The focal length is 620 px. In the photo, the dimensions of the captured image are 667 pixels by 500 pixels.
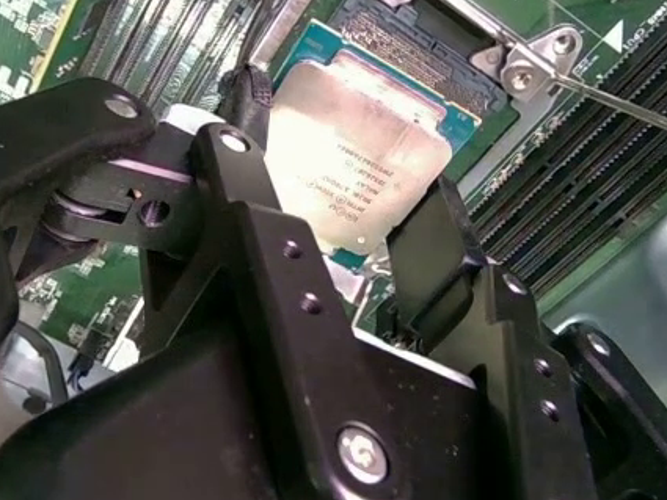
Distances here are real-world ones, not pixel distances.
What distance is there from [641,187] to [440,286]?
0.086 m

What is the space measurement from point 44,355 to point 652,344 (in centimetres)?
19.6

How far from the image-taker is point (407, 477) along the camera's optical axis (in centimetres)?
6.8

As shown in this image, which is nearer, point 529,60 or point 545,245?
point 529,60

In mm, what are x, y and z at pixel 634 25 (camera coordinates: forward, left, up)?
(160, -78, 58)

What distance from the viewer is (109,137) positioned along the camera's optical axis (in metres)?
0.097

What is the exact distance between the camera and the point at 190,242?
11.4 cm

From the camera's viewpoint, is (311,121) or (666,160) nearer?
(311,121)

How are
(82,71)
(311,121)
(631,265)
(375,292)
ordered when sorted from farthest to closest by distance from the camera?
(375,292)
(631,265)
(82,71)
(311,121)

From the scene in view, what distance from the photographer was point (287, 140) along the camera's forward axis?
0.481ft

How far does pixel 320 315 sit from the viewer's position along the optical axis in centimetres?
8.0

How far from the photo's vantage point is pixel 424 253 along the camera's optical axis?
0.488 feet

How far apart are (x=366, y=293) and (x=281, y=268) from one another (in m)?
0.133

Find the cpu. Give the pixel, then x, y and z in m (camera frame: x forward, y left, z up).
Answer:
(368, 148), at (0.148, -0.008, 0.024)

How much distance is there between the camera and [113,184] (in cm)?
10.2

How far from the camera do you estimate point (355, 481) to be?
0.062 m

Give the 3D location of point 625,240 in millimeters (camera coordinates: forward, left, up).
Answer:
(198, -90, 3)

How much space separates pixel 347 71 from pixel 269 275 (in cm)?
7.8
